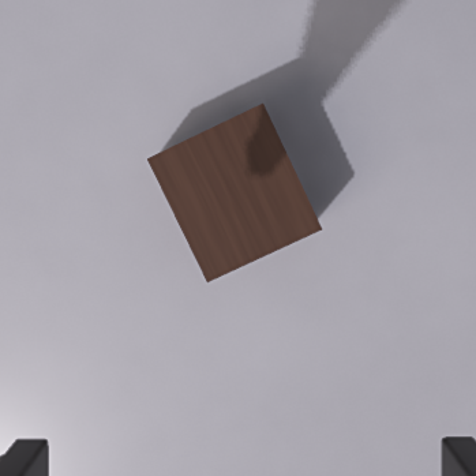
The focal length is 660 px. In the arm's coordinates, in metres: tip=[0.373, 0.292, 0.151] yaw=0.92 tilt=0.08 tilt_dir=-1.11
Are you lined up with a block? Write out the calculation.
Block: pixel (235, 192)
Where the gripper would land: (254, 321)
Error right in the picture ~ -0.006 m
Error up in the picture ~ 0.053 m
Picture right, in the arm's axes = (cos(yaw), sin(yaw)) = (cos(0.92), sin(0.92)) = (0.606, 0.796)
Picture up, in the arm's axes = (-sin(yaw), cos(yaw)) = (-0.796, 0.606)
Move = error right * picture right + error up * picture up = -0.006 * (0.606, 0.796) + 0.053 * (-0.796, 0.606) = (-0.046, 0.027) m
Goal = tip + move = (0.373, 0.292) + (-0.046, 0.027) = (0.327, 0.319) m
Length of the move = sqrt((-0.046)**2 + 0.027**2) = 0.053 m
Lined up (within 0.02 m)? 0.053 >= 0.02, so no
